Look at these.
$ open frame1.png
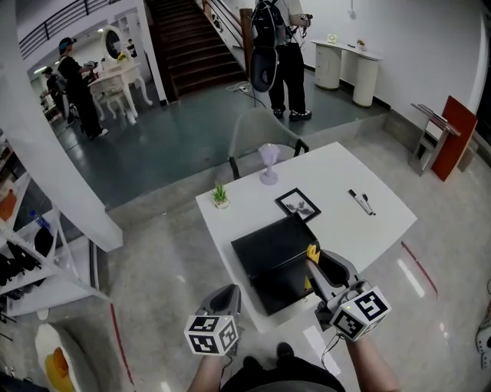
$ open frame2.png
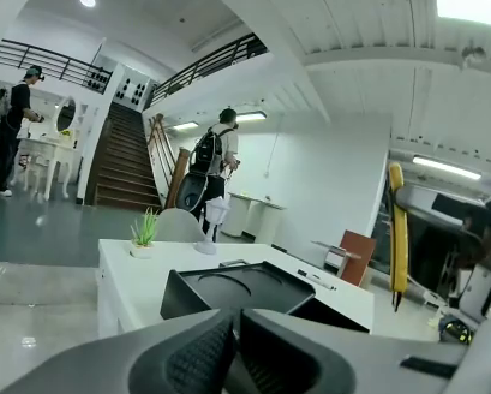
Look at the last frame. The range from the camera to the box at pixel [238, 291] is twenty-five centimetres.
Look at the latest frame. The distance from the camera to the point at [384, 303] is two hundred forty-nine centimetres.
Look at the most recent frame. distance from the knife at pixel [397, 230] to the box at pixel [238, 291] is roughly twenty-three centimetres
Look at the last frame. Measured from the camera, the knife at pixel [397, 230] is sixteen centimetres away.
